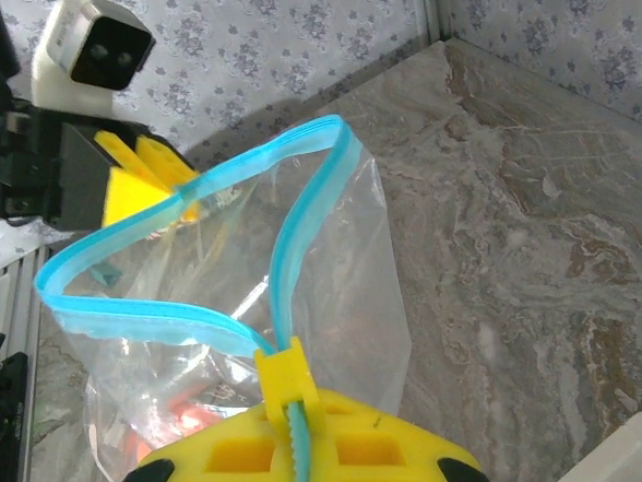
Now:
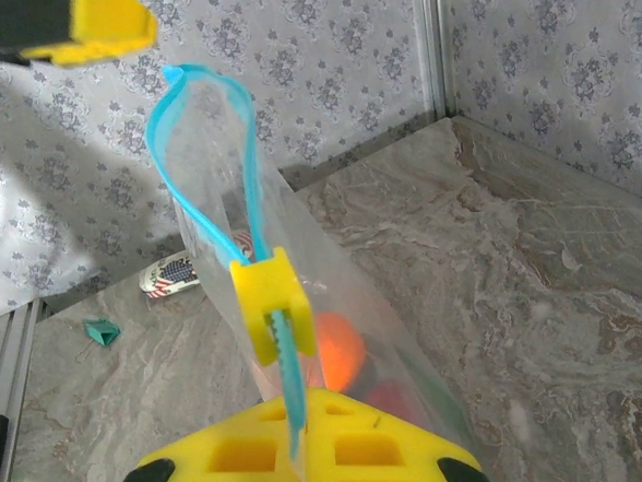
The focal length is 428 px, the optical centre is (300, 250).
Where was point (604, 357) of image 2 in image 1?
[572, 281]
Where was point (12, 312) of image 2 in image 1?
[21, 259]
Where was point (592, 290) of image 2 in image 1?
[568, 216]
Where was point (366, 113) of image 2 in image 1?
[355, 40]
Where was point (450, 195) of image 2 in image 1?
[437, 124]
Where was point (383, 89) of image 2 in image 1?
[373, 12]
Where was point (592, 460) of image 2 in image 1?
[549, 374]
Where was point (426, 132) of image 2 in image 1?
[418, 59]
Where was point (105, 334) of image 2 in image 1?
[107, 276]
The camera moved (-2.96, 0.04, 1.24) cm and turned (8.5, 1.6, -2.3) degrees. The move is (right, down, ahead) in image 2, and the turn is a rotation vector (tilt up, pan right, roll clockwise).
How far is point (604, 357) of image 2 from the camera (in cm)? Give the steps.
Same point in image 1: (572, 281)
Lens distortion: small
With the camera's turn undone = (572, 281) rotated by (-8.5, -1.6, 2.3) degrees = (559, 356)
Parallax in x = 559 − 604 = -45 px
Pixels from centre = 559 − 300 = 259 px
Depth = (focal length × move right − pixels from centre × move ahead) ÷ parallax = (428 × (-2.96) − 259 × 1.24) ÷ (-45) = (-1266.88 − 321.16) ÷ (-45) = -1588.04 ÷ (-45) = 35.3 cm
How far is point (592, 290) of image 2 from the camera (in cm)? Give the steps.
Same point in image 1: (568, 216)
Lens distortion: small
With the camera's turn undone = (568, 216) rotated by (-8.5, -1.6, 2.3) degrees = (552, 290)
Parallax in x = 552 − 592 = -40 px
Pixels from centre = 552 − 300 = 252 px
Depth = (focal length × move right − pixels from centre × move ahead) ÷ parallax = (428 × (-2.96) − 252 × 1.24) ÷ (-40) = (-1266.88 − 312.48) ÷ (-40) = -1579.36 ÷ (-40) = 39.5 cm
